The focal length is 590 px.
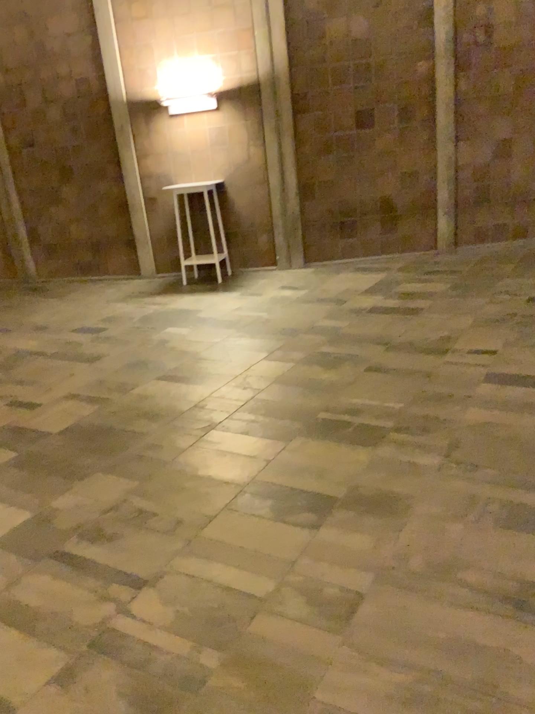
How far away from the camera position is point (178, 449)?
317 centimetres

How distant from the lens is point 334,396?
3617mm

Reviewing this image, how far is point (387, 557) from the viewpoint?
2156mm

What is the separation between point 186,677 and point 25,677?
511 millimetres

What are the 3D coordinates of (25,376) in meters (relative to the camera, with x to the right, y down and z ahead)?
(-1.86, 0.21, 4.57)

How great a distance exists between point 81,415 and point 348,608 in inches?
92.0

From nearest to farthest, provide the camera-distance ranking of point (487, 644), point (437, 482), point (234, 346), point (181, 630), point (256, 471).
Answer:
1. point (487, 644)
2. point (181, 630)
3. point (437, 482)
4. point (256, 471)
5. point (234, 346)

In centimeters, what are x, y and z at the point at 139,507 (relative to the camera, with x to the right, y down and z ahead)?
(-57, 71, 266)

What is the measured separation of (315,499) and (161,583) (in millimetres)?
756

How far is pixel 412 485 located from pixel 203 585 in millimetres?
1015

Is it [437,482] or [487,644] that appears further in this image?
[437,482]

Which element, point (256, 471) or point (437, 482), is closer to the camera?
point (437, 482)

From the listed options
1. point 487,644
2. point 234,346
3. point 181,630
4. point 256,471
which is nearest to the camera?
point 487,644

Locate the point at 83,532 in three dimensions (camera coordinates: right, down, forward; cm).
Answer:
(-77, 78, 251)

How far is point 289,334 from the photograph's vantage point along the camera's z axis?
15.9 feet

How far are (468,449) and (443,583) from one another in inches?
37.9

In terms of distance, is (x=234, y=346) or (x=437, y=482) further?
(x=234, y=346)

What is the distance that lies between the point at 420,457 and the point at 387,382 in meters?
0.97

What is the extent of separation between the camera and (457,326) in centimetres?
464

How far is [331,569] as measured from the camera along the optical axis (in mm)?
2139

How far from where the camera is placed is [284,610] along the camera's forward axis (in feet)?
6.46

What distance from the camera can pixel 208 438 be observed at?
3.26 m

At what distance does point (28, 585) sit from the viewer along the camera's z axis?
222cm
